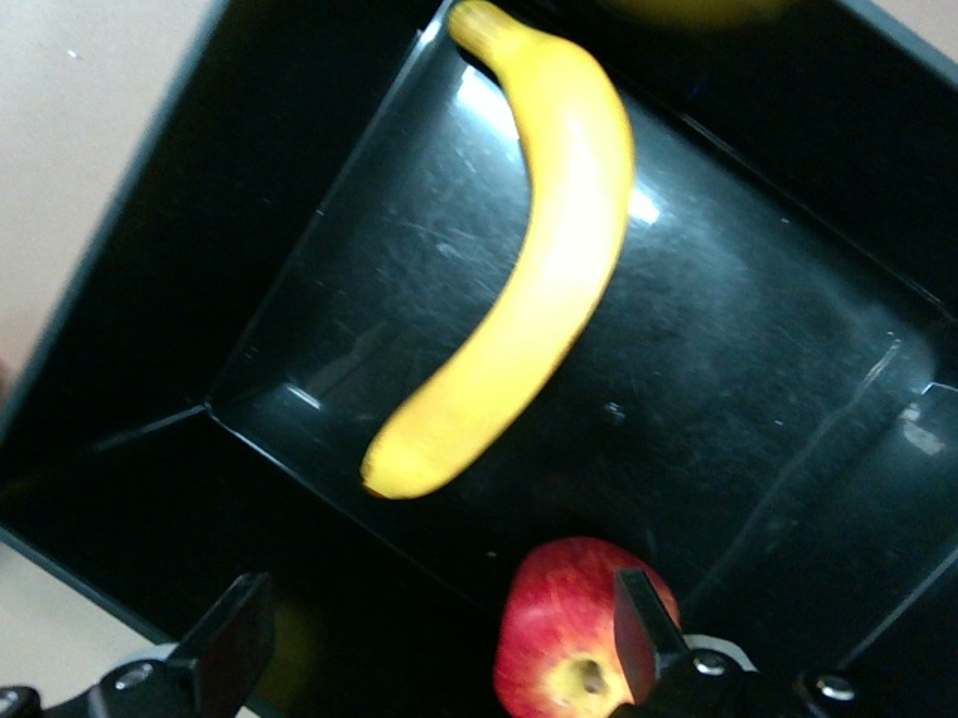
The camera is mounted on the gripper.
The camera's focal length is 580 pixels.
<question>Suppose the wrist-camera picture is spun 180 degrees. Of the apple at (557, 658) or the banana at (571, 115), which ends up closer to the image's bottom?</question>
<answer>The banana</answer>
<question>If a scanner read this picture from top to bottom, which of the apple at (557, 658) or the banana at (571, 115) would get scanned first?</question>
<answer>The banana</answer>
